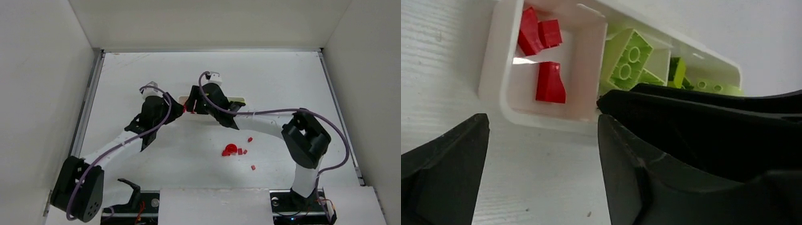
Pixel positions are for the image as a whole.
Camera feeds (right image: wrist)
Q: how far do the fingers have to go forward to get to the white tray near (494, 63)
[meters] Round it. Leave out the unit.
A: 0.06
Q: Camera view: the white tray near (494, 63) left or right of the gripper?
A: left
